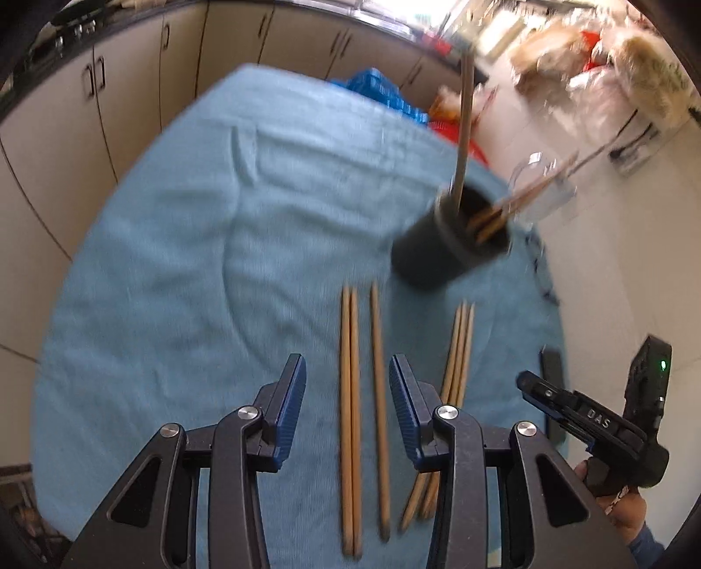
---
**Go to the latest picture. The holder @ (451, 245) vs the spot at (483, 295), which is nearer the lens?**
The holder @ (451, 245)

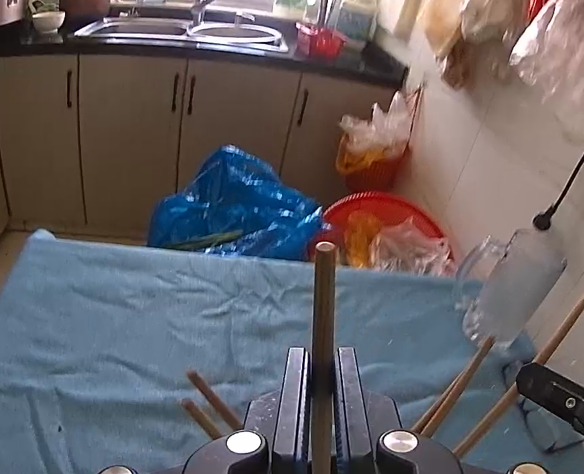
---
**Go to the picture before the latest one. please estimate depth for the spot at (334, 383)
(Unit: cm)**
20.4 cm

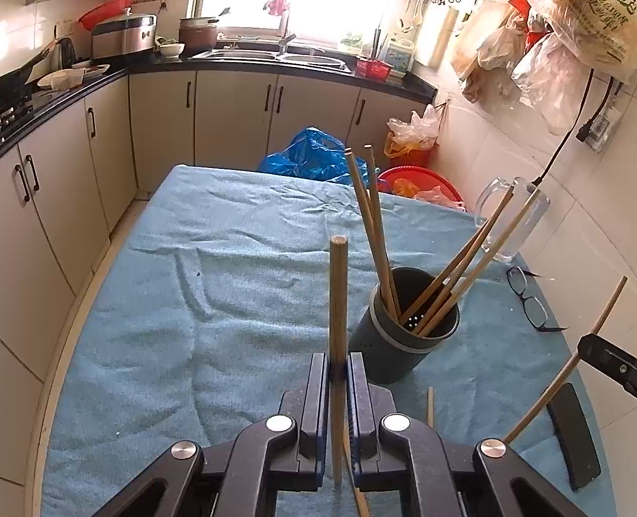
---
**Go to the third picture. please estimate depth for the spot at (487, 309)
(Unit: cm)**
41.3 cm

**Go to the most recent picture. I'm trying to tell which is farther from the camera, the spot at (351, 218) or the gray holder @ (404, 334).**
The spot at (351, 218)

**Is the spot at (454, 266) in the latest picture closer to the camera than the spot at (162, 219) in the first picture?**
No

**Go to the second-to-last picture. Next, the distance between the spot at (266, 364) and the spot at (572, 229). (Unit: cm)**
55.3 cm

